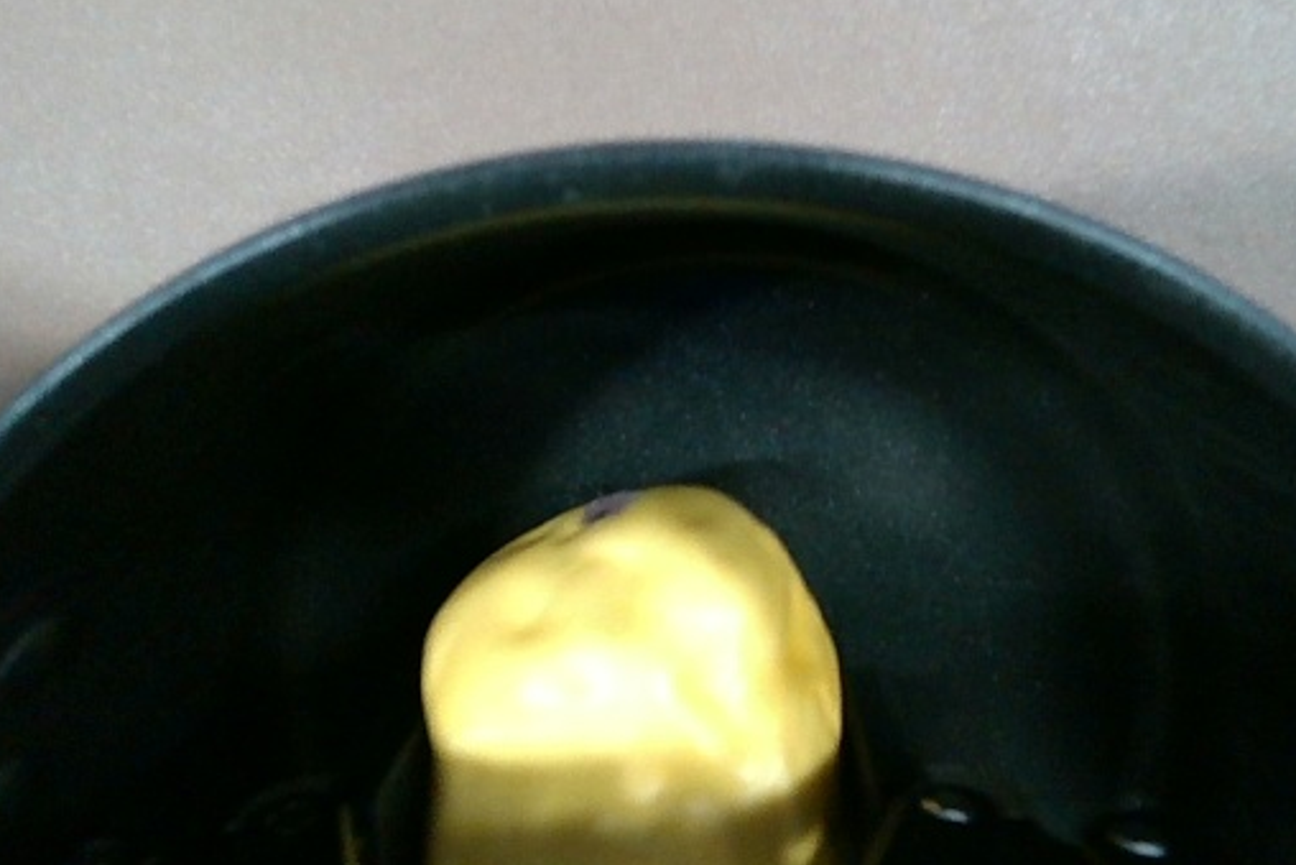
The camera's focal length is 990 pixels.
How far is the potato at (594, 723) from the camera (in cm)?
12.6
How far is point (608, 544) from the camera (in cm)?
12.9
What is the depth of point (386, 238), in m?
0.077
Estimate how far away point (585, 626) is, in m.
0.123
